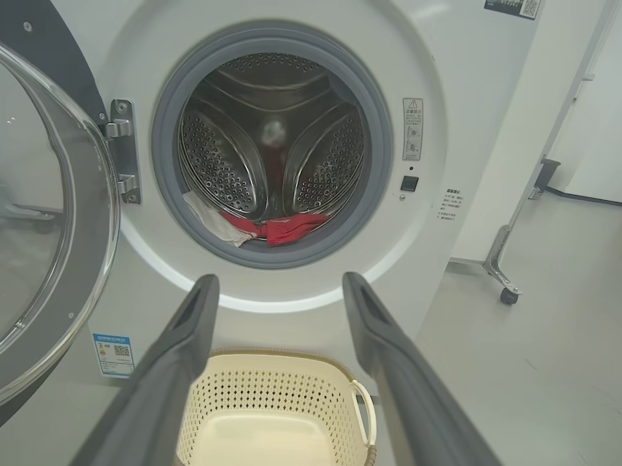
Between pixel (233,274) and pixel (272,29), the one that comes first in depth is pixel (272,29).
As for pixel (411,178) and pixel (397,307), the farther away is pixel (397,307).
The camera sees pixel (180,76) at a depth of 37.9 centimeters.
